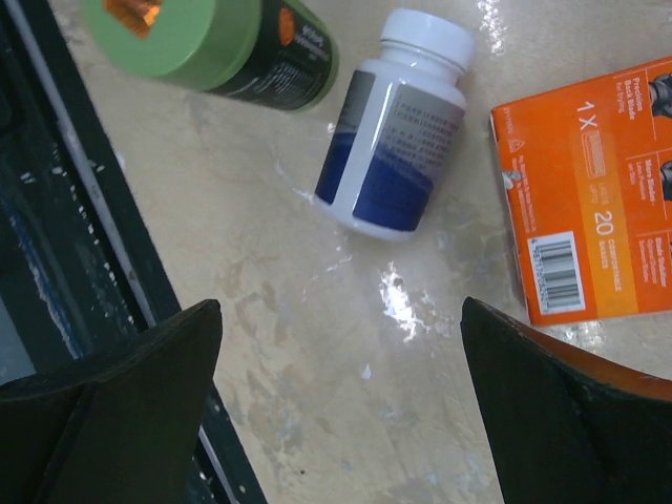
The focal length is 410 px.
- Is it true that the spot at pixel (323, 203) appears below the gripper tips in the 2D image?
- No.
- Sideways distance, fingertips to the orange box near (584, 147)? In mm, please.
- Around 97 millimetres right.
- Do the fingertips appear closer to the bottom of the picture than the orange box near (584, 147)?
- Yes.
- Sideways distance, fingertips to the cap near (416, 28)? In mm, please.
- Around 28 millimetres right.
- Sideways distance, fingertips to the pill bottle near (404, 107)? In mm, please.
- Around 24 millimetres right.
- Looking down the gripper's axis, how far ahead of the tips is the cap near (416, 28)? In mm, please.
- Roughly 83 millimetres ahead of the tips.
